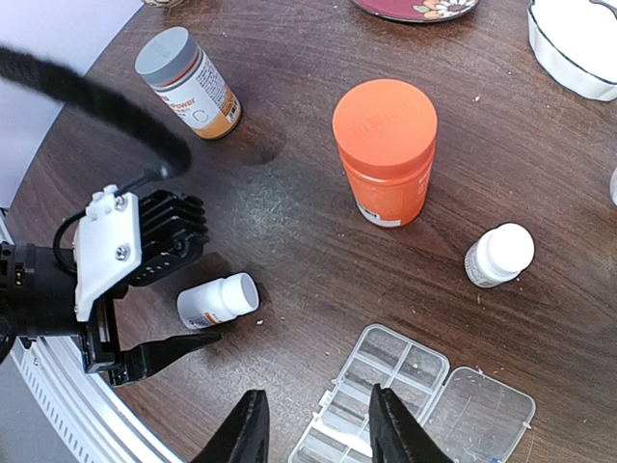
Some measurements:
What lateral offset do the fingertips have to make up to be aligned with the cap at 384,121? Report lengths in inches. Right by 1.3 inches.
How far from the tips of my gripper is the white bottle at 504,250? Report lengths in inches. Roughly 5.3 inches.
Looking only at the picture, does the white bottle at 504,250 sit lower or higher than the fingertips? Higher.
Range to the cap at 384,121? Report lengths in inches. Roughly 5.9 inches.
